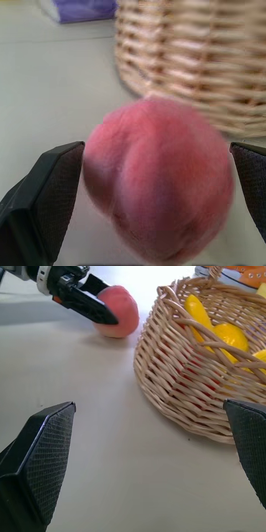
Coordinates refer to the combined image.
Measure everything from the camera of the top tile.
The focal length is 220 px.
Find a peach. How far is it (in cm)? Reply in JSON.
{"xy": [155, 177], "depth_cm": 7.3}
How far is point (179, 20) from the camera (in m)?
0.124
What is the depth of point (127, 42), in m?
0.159
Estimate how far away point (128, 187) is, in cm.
7.5
